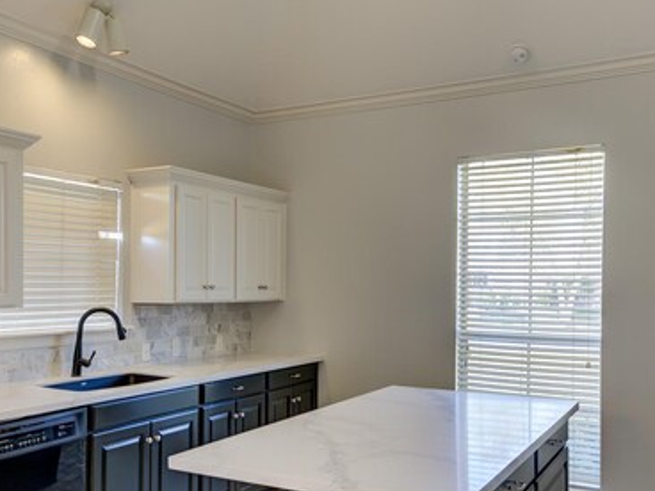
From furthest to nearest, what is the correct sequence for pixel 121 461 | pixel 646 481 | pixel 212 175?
pixel 212 175
pixel 646 481
pixel 121 461

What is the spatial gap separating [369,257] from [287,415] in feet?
4.19

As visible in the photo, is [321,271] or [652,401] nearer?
[652,401]

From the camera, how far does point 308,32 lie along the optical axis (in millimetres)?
4745

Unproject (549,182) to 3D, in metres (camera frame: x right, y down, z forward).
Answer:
(1.38, -0.39, 4.56)

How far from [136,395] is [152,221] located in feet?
4.04

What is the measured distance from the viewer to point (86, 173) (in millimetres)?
4058

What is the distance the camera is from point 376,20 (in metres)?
4.50

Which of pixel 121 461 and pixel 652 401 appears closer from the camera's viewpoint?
pixel 121 461

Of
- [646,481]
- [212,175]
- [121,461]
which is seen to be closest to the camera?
[121,461]

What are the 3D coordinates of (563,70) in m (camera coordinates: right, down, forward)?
(1.42, -1.06, 4.46)

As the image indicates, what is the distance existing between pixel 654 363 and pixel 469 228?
1.38 metres

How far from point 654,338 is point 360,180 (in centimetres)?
218

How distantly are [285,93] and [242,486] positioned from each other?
284cm

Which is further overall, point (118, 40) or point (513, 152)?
point (513, 152)

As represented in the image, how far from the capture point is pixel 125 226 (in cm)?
435

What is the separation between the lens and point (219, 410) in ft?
13.5

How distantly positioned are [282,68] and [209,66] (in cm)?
57

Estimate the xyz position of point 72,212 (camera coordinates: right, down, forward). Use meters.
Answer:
(-1.48, -0.19, 3.97)

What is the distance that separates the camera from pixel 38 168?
370 cm

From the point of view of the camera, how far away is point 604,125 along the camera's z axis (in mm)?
4397

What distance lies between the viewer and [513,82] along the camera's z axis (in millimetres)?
4630

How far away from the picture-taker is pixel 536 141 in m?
4.59
